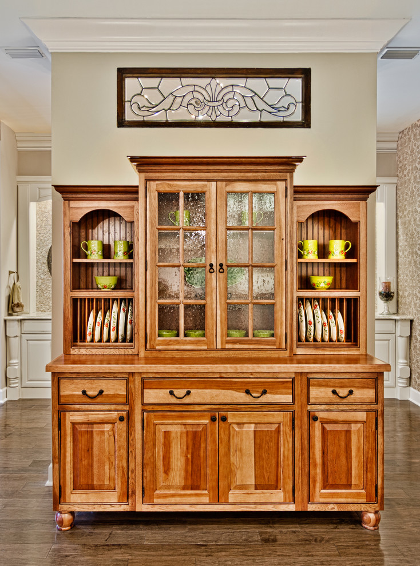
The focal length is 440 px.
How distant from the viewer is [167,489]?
7.93 feet

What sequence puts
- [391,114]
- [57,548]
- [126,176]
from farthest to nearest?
[391,114], [126,176], [57,548]

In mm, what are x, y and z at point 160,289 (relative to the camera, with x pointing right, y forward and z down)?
(-294, 2602, 36)

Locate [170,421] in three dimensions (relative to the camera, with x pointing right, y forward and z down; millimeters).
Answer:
(-220, 2426, 767)

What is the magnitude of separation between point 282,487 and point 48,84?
12.0ft

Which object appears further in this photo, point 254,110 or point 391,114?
point 391,114

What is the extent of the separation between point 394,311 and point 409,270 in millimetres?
550

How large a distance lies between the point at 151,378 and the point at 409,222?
12.3ft

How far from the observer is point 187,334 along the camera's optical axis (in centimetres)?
261

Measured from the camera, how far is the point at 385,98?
4.04 metres

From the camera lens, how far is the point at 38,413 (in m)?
4.46

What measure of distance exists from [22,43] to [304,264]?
8.19ft

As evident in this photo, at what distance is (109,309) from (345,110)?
6.84 ft

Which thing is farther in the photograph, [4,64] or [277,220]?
[4,64]

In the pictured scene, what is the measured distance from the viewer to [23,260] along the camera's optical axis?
5176 millimetres

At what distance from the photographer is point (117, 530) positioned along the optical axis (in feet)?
8.03

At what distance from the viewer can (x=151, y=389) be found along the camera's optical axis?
243 cm

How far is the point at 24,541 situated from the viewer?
7.63ft

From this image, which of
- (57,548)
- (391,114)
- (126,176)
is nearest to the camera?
(57,548)

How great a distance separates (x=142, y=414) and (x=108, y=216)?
1300 millimetres

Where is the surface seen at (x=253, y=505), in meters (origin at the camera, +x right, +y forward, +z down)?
(0.24, 2.41, 1.23)

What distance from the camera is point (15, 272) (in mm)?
5074

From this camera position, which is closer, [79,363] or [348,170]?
[79,363]
